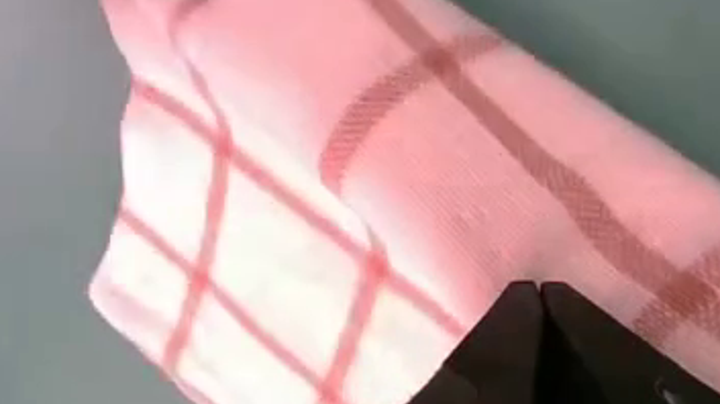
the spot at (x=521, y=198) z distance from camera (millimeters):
124
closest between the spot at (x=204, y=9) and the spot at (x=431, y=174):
spot at (x=431, y=174)
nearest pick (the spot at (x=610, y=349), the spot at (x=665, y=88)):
spot at (x=610, y=349)
